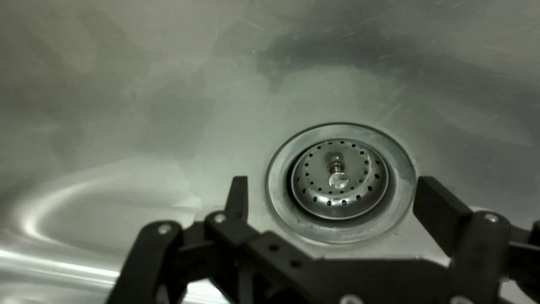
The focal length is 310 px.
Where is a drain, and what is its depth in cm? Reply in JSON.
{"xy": [338, 180], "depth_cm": 25.4}
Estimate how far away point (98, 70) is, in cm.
21.7
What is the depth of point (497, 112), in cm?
20.3
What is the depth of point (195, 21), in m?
0.197
